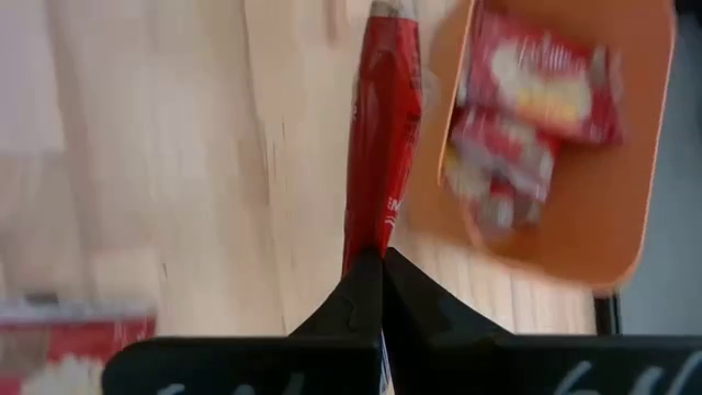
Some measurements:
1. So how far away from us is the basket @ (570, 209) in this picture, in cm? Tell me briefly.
The basket @ (570, 209) sits 34.0 centimeters from the camera.
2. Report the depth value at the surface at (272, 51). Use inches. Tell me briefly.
In camera coordinates, the surface at (272, 51) has a depth of 11.8 inches.
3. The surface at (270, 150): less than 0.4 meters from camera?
yes
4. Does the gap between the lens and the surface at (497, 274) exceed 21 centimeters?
yes
